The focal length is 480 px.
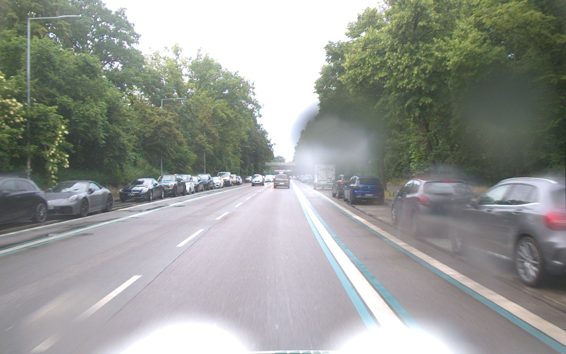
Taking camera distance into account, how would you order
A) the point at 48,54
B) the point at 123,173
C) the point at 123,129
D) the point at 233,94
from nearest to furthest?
1. the point at 48,54
2. the point at 123,129
3. the point at 123,173
4. the point at 233,94

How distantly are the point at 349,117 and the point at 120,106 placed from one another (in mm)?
20417

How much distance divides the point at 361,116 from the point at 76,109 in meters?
25.5

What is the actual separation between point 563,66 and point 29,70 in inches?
919

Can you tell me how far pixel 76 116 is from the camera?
23.5 m

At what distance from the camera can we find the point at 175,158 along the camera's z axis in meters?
50.2

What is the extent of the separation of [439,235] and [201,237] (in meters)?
5.97

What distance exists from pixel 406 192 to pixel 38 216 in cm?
1161

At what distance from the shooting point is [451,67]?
2218 cm

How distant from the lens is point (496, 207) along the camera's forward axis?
7.95 metres

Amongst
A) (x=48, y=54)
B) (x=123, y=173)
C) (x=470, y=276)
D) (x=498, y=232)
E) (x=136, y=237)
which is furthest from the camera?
(x=123, y=173)

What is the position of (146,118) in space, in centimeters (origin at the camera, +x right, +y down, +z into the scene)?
(-1210, -458, 4095)

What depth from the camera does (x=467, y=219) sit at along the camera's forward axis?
29.6 ft

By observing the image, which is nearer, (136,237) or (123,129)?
(136,237)

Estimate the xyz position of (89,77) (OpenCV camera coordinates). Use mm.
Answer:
(-10942, -5074, 26325)

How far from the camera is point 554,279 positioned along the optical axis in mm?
6612

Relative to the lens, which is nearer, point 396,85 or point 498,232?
point 498,232

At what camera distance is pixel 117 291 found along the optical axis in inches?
240

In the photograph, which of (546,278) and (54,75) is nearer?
(546,278)

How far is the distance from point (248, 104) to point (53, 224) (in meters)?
61.9

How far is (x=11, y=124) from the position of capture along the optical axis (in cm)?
2036

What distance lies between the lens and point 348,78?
81.4ft

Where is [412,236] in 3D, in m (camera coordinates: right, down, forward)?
(3.07, 1.46, 11.69)
